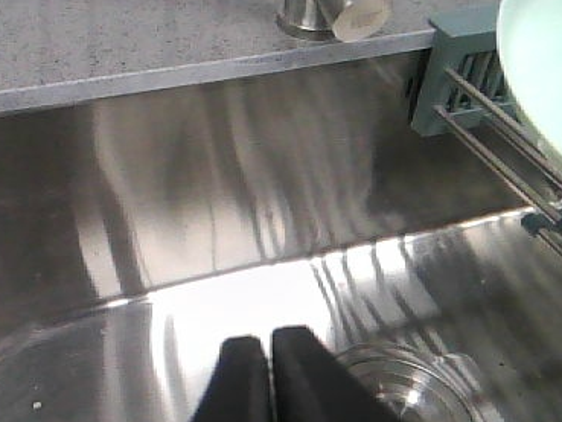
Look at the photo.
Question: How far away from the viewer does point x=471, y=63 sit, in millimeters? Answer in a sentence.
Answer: Point x=471, y=63 is at a depth of 574 mm.

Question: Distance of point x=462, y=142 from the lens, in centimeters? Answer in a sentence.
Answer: Point x=462, y=142 sits 63.1 cm from the camera.

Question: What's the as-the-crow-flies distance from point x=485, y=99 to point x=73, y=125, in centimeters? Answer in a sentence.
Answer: The distance of point x=485, y=99 from point x=73, y=125 is about 28.7 cm.

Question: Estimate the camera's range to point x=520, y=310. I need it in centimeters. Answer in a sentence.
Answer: In camera coordinates, point x=520, y=310 has a depth of 62.2 cm.

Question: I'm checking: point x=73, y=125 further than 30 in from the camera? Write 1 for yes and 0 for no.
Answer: 0

